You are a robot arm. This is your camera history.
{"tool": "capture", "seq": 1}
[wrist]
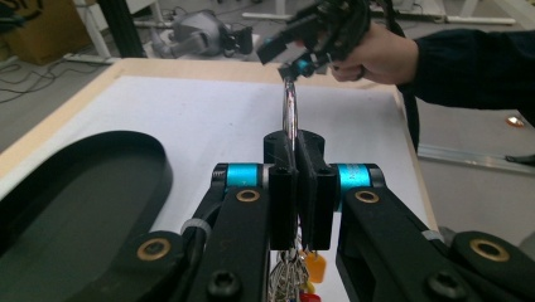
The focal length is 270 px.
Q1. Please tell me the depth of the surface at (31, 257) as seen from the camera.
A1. Roughly 26.5 centimeters.

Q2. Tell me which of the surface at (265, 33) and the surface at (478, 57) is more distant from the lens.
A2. The surface at (265, 33).

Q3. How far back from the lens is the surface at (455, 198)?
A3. Roughly 102.7 centimeters.

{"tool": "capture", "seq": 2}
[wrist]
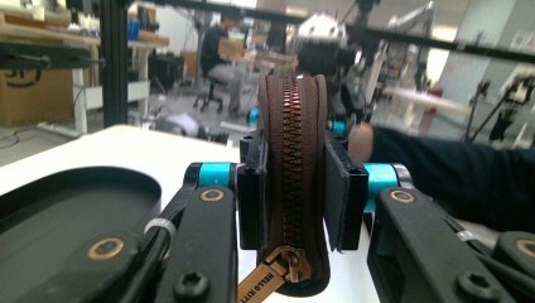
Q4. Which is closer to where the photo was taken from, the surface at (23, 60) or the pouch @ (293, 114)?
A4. The pouch @ (293, 114).

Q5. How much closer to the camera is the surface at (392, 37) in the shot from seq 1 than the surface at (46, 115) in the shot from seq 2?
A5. 184.0 centimeters.

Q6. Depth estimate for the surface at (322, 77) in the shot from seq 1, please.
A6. Roughly 49.3 centimeters.

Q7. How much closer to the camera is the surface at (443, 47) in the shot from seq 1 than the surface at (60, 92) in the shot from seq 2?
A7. 187.3 centimeters.

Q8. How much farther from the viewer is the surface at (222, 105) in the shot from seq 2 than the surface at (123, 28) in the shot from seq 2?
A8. Roughly 252.0 centimeters.

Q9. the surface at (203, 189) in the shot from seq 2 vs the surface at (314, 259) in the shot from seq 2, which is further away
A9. The surface at (314, 259) in the shot from seq 2.

